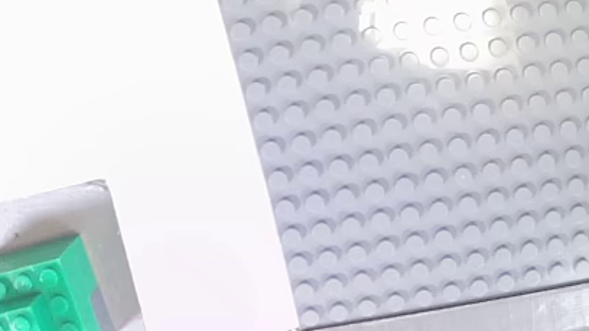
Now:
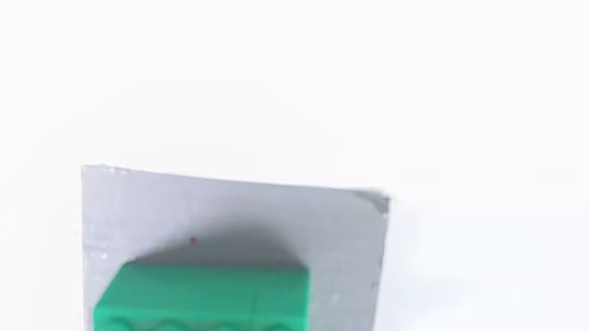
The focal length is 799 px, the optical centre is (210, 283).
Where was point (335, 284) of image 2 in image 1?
[96, 237]
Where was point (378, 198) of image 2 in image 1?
[99, 182]
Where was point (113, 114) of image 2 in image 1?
out of view
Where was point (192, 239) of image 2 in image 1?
[16, 234]
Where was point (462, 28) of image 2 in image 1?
[112, 73]
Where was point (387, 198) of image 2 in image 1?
[104, 180]
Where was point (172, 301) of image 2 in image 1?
[1, 268]
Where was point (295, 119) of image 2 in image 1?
[43, 155]
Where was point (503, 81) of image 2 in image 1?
[145, 94]
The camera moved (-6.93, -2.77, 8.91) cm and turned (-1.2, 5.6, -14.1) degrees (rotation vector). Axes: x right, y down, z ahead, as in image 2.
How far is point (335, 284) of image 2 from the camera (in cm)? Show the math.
Match in image 1: (96, 237)
Lens distortion: small
Corrected for the turn = (96, 237) rotated by (1.2, -5.6, 14.1) degrees = (33, 183)
Shift in x = 33 - 335 = -302 px
Pixels from centre = 33 - 210 = -177 px
Depth = (focal length * move right - pixels from centre * move ahead) / shift = (799 * (-6.93) - (-177) * 8.91) / (-302) = (-5537.07 - (-1577.07)) / (-302) = -3960 / (-302) = 13.1 cm
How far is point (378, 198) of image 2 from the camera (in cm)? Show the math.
Match in image 1: (99, 182)
Lens distortion: small
Corrected for the turn = (99, 182) rotated by (1.2, -5.6, 14.1) degrees = (49, 129)
Shift in x = 49 - 378 = -329 px
Pixels from centre = 49 - 210 = -161 px
Depth = (focal length * move right - pixels from centre * move ahead) / shift = (799 * (-6.93) - (-161) * 8.91) / (-329) = (-5537.07 - (-1434.51)) / (-329) = -4102.56 / (-329) = 12.5 cm
